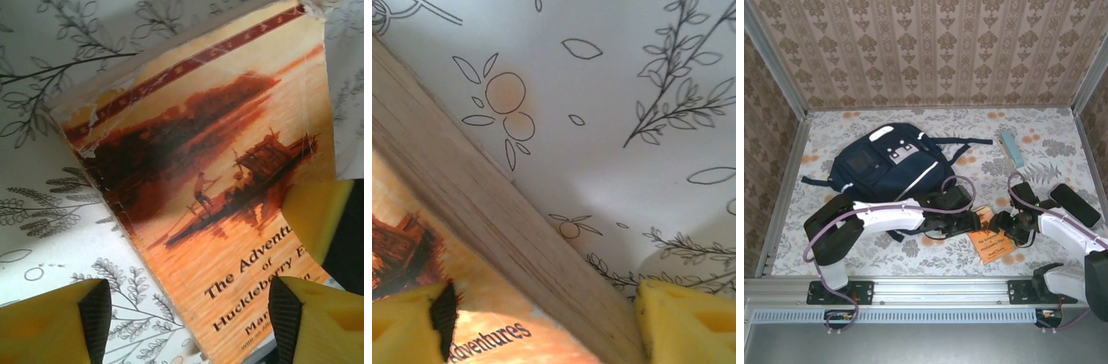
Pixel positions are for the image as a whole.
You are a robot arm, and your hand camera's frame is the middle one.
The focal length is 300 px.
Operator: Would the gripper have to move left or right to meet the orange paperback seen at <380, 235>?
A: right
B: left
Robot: B
